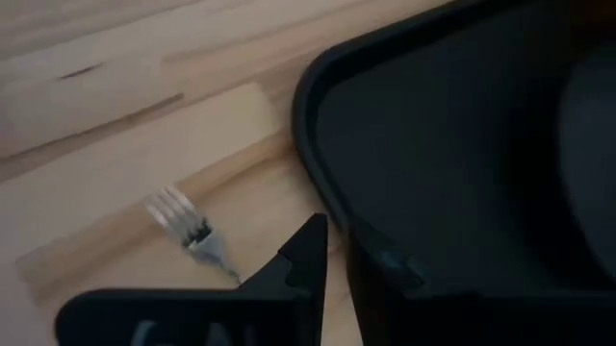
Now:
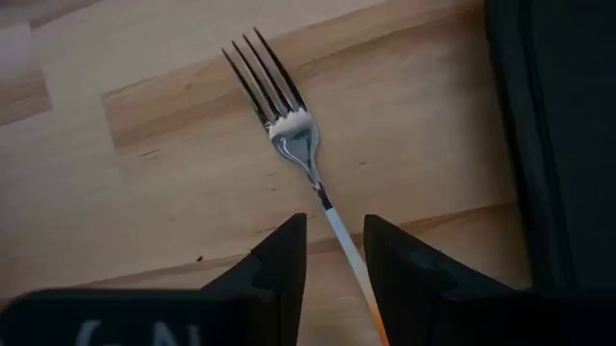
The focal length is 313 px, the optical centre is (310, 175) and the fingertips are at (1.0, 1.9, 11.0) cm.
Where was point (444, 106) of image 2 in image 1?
[290, 201]
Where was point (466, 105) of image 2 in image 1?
[301, 197]
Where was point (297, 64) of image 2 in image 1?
[198, 197]
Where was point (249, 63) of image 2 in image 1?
[169, 205]
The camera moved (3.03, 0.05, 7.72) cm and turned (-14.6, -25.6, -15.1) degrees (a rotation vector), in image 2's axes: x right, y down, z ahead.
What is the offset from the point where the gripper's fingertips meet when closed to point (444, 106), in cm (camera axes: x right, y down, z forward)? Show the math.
In image 1: (290, 201)
Lens distortion: small
Corrected for the turn = (290, 201) rotated by (14.6, 25.6, 15.1) degrees = (440, 132)
Disparity in y = 132 − 106 = 26 px
Pixels from centre = 132 − 175 = -43 px
Depth = (focal length × move down − pixels from centre × move ahead) / disparity = (313 × 0.05 − (-43) × 7.72) / 26 = (15.65 − (-331.96)) / 26 = 347.61 / 26 = 13.4 cm
Right of the camera = (x − centre x) × depth / focal length = (444 − 310) × 13.4 / 313 = 5.7 cm
Down from the camera = (y − centre y) × depth / focal length = (106 − 175) × 13.4 / 313 = -3.0 cm
From the fingertips = (right, down, depth) − fingertips = (5.7, -3.0, 13.4) − (1.0, 1.9, 11.0) = (4.7, -4.9, 2.4) cm
Between the fingers? no
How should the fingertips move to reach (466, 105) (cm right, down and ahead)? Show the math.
In image 1: (301, 197)
Lens distortion: small
Corrected for the turn = (301, 197) rotated by (14.6, 25.6, 15.1) degrees = (454, 131)
Disparity in y = 131 − 105 = 26 px
Pixels from centre = 131 − 175 = -44 px
Depth = (focal length × move down − pixels from centre × move ahead) / disparity = (313 × 0.05 − (-44) × 7.72) / 26 = (15.65 − (-339.68)) / 26 = 355.33 / 26 = 13.7 cm
Right of the camera = (x − centre x) × depth / focal length = (466 − 310) × 13.7 / 313 = 6.8 cm
Down from the camera = (y − centre y) × depth / focal length = (105 − 175) × 13.7 / 313 = -3.1 cm
From the fingertips = (right, down, depth) − fingertips = (6.8, -3.1, 13.7) − (1.0, 1.9, 11.0) = (5.8, -5.0, 2.7) cm
Between the fingers? no
